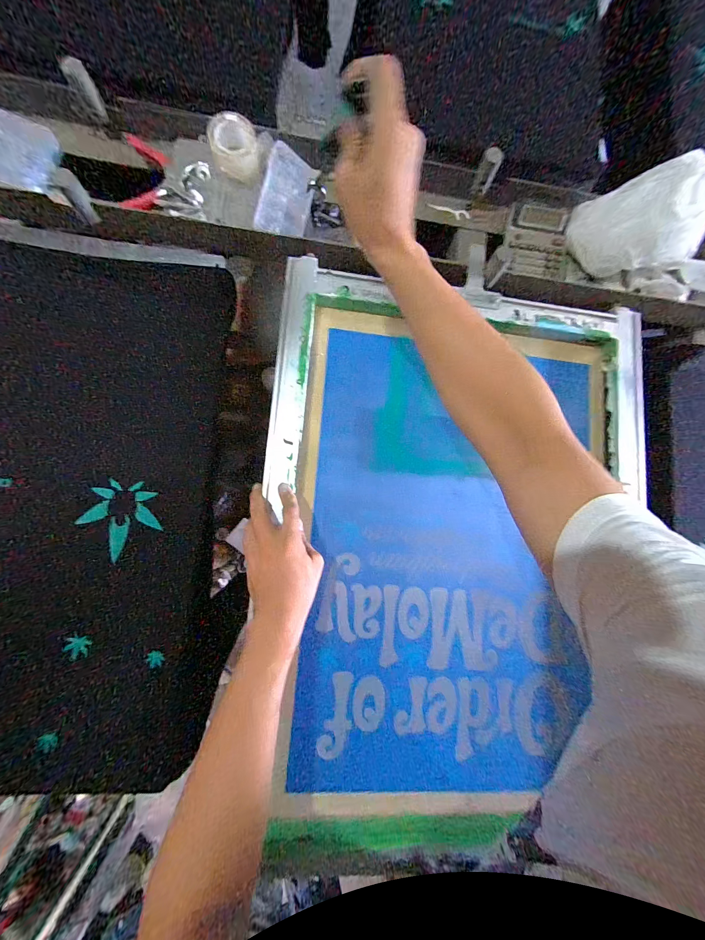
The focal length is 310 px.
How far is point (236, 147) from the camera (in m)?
0.405
